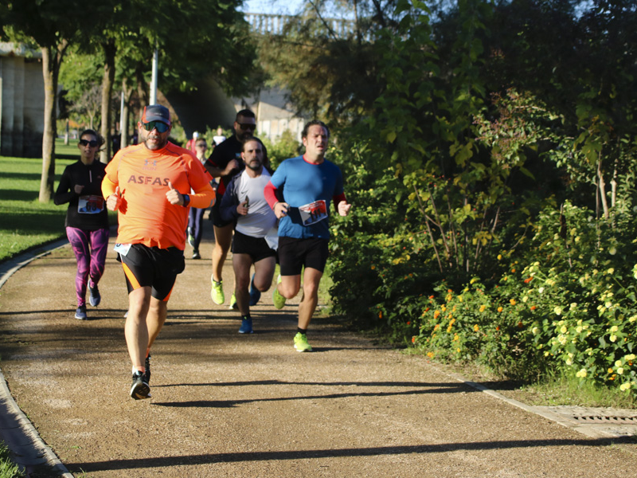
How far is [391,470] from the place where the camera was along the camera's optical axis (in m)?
4.59

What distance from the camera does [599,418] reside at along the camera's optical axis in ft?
18.1

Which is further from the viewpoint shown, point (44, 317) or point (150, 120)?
point (44, 317)

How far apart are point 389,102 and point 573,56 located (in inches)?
233

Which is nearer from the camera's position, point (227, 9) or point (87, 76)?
point (227, 9)

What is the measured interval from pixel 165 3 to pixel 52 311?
10134 millimetres

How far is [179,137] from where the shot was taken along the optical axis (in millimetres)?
49633

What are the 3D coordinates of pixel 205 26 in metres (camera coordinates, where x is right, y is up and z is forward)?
(-2.89, 5.45, 21.38)

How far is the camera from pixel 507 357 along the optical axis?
6.64 meters

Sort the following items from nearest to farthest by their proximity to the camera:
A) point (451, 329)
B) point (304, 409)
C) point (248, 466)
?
point (248, 466) → point (304, 409) → point (451, 329)

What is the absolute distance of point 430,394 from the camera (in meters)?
6.22

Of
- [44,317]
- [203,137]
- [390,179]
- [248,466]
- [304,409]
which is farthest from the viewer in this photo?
[203,137]

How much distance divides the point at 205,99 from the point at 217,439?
43472 mm

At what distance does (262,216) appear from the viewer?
805 centimetres

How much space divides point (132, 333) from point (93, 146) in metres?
3.24

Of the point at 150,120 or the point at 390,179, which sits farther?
the point at 390,179

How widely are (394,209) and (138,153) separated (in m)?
6.09

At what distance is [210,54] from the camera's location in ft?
95.5

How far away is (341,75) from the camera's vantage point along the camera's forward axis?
23.6 meters

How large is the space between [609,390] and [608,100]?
21.5 ft

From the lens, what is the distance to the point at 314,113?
2609 cm

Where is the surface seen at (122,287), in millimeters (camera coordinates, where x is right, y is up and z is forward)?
(-2445, -600, 10400)

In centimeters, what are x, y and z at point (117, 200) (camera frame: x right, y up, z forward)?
(-141, 27, 584)
